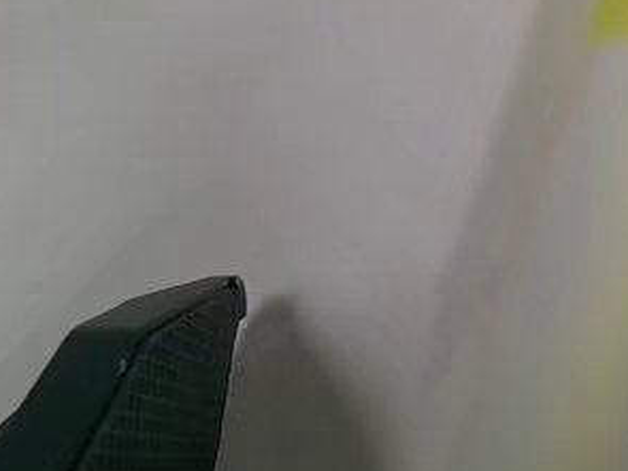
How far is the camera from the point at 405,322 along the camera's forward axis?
0.342 feet

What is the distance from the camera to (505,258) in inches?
4.14

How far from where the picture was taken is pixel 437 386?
0.329 ft

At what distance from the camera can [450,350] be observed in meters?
0.10

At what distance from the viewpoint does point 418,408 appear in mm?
100

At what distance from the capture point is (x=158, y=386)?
0.259 feet

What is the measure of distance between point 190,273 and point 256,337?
13 mm

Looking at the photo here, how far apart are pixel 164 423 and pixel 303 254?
36 mm

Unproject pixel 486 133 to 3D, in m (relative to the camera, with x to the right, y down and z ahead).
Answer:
(0.023, -0.014, 0.113)

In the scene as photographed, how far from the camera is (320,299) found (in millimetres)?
107

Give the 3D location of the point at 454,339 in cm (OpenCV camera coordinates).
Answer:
(1.7, 1.3, 10.2)

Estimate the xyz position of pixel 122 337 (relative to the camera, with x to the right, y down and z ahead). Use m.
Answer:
(-0.016, 0.009, 0.076)

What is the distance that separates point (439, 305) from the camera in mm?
105

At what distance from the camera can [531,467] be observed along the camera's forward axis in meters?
0.08
